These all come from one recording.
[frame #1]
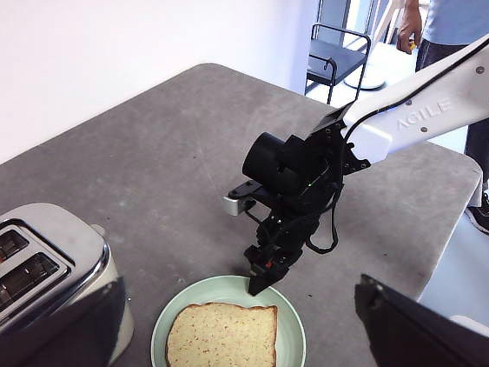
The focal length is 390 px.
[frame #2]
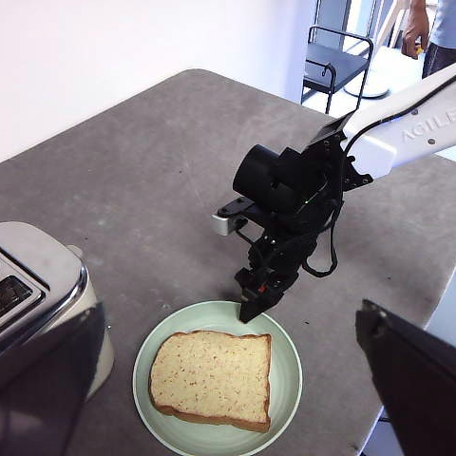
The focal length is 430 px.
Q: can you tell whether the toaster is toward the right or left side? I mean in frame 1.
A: left
